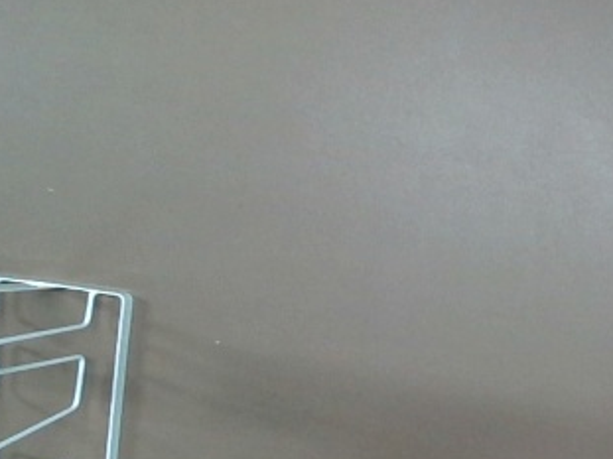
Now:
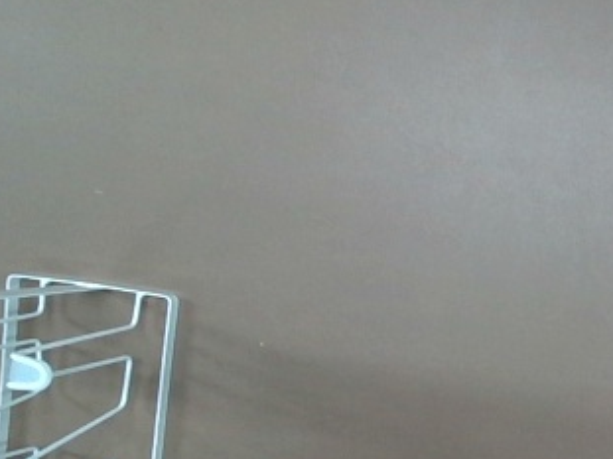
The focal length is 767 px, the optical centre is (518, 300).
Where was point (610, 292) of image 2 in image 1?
[569, 286]
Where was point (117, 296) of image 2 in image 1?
[70, 295]
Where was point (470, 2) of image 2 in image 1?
out of view
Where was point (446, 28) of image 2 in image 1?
[401, 20]
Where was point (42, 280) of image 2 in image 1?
out of view
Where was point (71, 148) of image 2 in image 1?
[22, 145]
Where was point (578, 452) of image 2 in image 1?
[539, 449]
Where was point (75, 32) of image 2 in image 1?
[25, 27]
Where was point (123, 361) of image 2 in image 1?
[75, 360]
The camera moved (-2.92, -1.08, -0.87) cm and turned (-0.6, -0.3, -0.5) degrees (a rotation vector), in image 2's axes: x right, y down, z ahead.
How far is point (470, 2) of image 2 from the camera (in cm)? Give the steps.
Same point in image 1: out of view, so can't triangulate
Depth ≈ 59.5 cm
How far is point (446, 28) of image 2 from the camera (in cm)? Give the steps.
Same point in image 1: (401, 20)
Lens distortion: small
With the camera's turn undone = (401, 20) rotated by (0.6, 0.3, 0.5) degrees = (407, 10)
Shift in x = 407 − 446 = -39 px
Pixels from centre = 407 − 518 = -111 px
Depth = (focal length × move right − pixels from centre × move ahead) / shift = (767 × (-2.92) − (-111) × (-0.87)) / (-39) = (-2239.64 − 96.57) / (-39) = -2336.21 / (-39) = 59.9 cm
